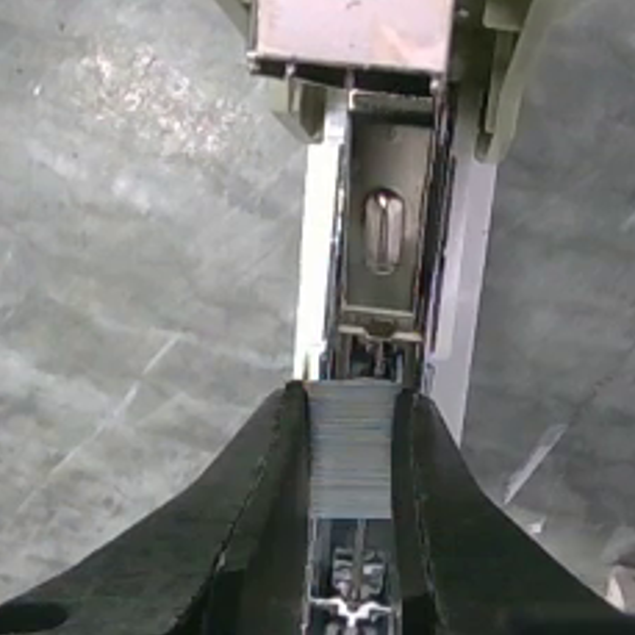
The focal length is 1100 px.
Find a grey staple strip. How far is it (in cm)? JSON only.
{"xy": [348, 411], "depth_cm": 14.6}
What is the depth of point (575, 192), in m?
0.180
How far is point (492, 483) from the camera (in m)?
0.199
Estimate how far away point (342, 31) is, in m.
0.102
